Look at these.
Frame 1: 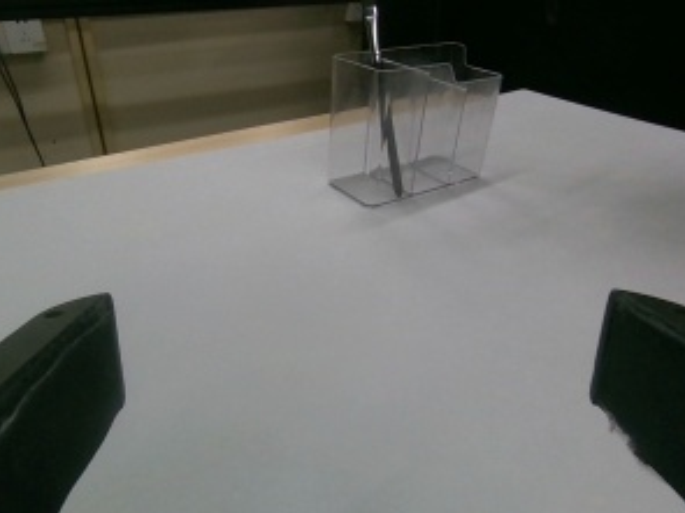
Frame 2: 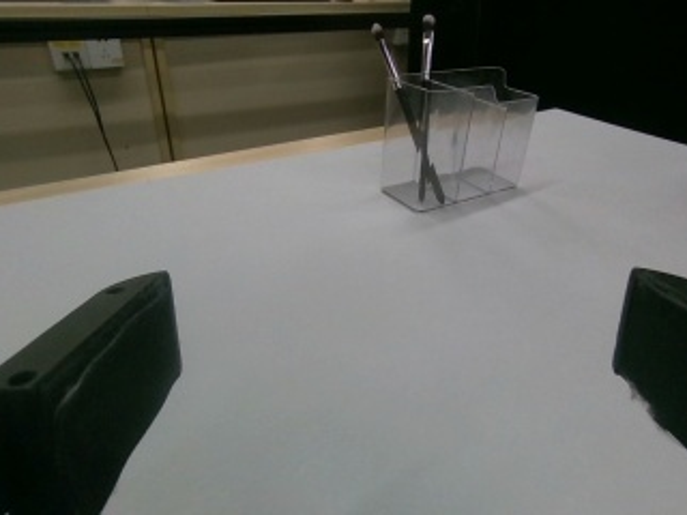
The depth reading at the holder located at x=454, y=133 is 36.7 centimeters.
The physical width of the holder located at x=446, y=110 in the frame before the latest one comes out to 13.1 centimeters.
